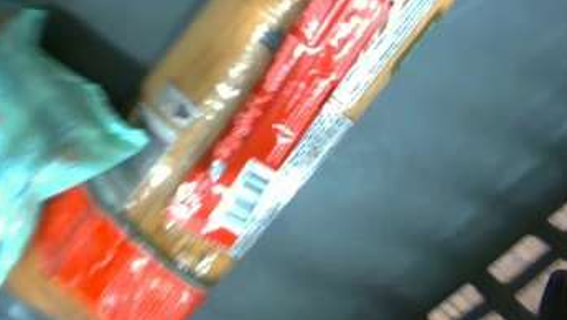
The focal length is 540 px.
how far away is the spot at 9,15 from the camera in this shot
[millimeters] 225
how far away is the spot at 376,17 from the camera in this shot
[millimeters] 221
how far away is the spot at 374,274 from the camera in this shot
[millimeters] 284
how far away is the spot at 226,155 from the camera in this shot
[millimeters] 232
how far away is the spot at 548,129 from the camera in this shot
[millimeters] 274
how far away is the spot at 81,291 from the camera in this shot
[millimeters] 246
